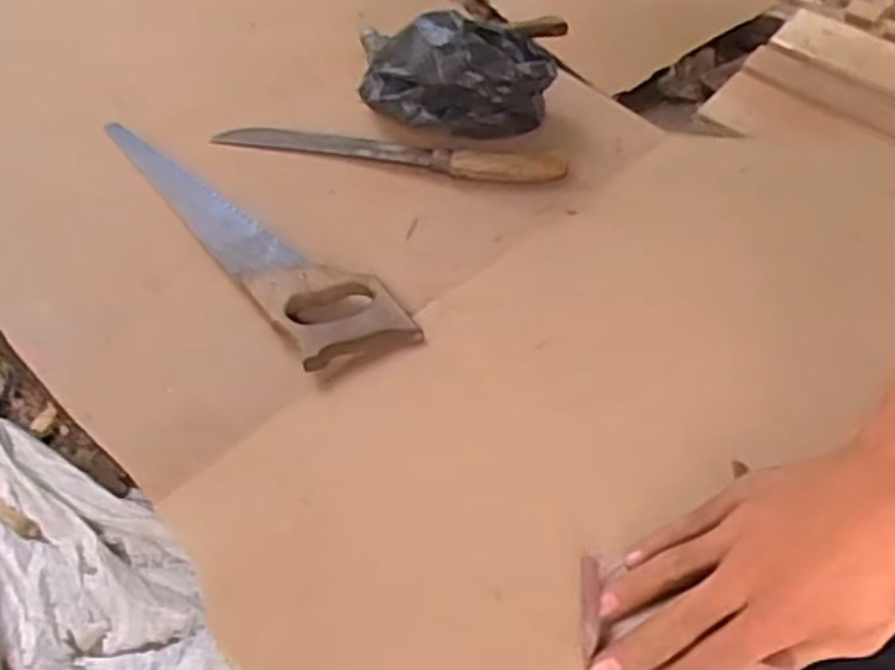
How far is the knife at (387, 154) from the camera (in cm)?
85.5
